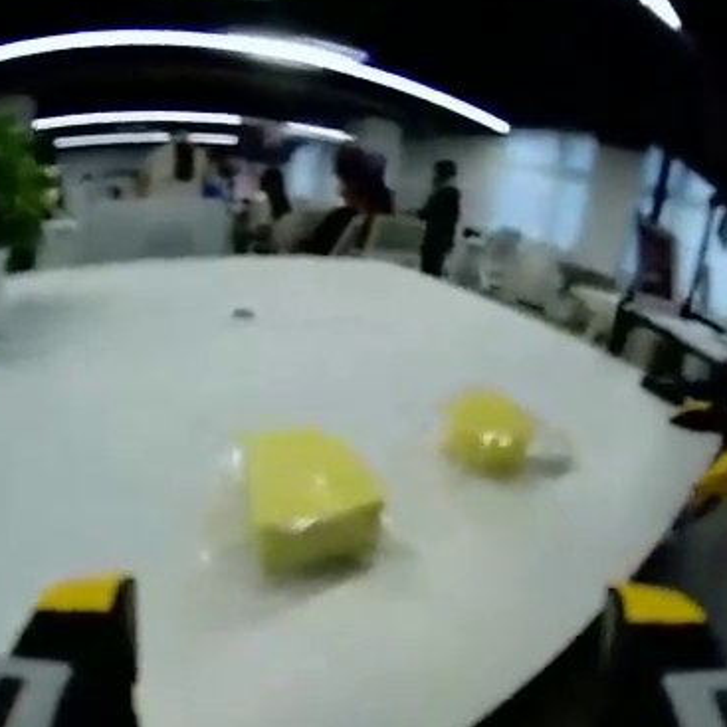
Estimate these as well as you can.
Q: how wide the wrapped square block at [310, 498] is (inches)? Round it.
A: 3 inches
